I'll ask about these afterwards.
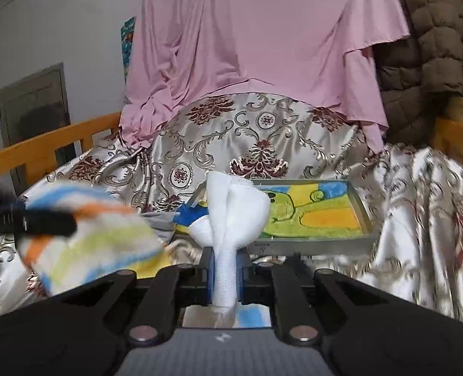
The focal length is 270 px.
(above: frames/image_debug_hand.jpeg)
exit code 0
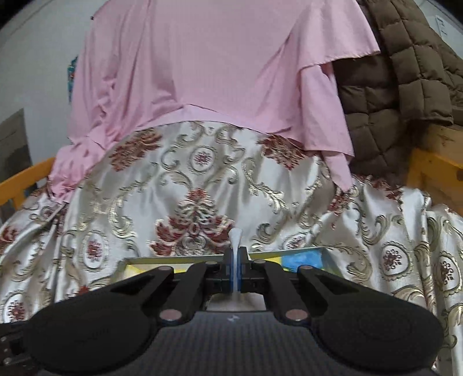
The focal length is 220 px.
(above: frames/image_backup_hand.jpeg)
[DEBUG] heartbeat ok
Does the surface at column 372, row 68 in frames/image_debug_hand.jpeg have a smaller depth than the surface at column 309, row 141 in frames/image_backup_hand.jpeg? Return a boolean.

false

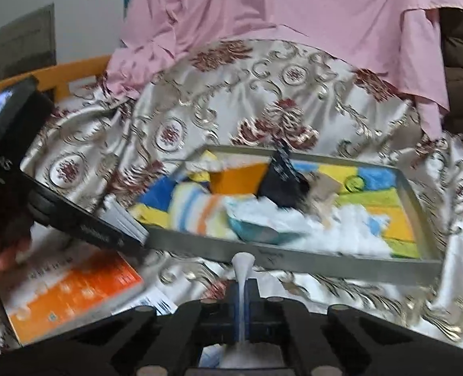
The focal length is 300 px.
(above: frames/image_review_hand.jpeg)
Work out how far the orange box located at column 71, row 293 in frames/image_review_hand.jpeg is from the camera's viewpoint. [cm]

21.3

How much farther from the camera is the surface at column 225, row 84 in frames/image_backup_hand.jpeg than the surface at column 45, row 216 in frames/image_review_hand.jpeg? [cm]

53.3

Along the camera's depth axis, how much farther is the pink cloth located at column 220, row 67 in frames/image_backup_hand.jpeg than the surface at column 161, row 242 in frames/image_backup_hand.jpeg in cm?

30.6

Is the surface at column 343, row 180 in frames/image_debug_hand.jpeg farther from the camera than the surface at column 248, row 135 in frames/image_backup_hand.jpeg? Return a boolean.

true

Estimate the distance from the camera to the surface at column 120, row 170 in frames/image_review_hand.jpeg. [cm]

45.7

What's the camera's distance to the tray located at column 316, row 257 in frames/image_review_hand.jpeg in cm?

27.6

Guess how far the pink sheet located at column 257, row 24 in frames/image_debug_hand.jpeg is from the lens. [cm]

101.1

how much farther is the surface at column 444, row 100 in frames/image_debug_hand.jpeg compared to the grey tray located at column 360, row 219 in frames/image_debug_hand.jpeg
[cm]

8.9

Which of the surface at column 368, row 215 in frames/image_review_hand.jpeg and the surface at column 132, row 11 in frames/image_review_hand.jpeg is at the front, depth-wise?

surface at column 368, row 215 in frames/image_review_hand.jpeg

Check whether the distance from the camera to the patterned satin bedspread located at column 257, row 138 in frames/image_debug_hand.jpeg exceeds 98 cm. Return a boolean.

false

